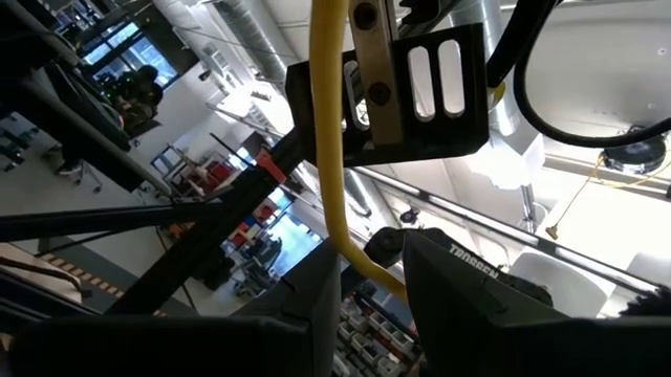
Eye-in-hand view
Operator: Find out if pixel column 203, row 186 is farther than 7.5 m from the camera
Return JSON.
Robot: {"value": false}
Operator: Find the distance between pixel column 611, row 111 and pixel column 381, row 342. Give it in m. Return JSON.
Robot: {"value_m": 2.62}
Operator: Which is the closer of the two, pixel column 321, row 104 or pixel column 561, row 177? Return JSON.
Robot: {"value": "pixel column 321, row 104"}
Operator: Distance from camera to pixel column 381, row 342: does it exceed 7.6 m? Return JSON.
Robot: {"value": false}
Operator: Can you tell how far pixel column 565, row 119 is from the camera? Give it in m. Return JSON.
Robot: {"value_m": 2.59}
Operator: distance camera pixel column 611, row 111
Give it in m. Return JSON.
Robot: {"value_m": 2.30}
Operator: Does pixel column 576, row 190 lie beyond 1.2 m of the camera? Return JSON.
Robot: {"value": true}
